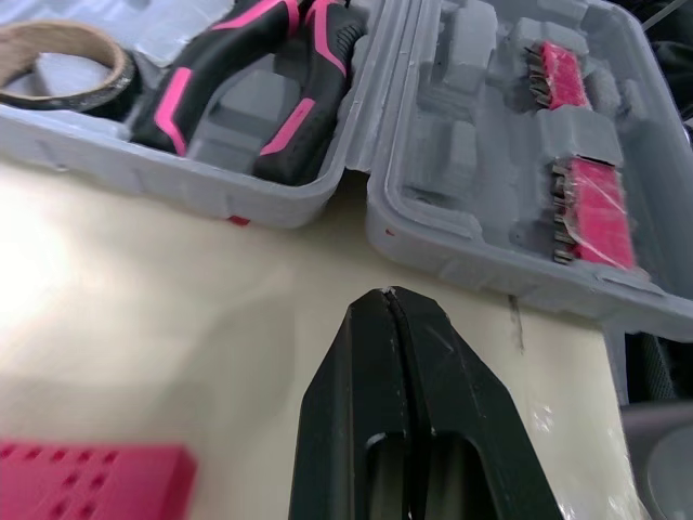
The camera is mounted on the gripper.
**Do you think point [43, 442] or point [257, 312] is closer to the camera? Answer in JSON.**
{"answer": "point [43, 442]"}

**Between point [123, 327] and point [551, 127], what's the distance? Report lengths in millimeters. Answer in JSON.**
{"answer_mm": 156}

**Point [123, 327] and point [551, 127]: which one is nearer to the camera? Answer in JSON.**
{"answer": "point [123, 327]"}

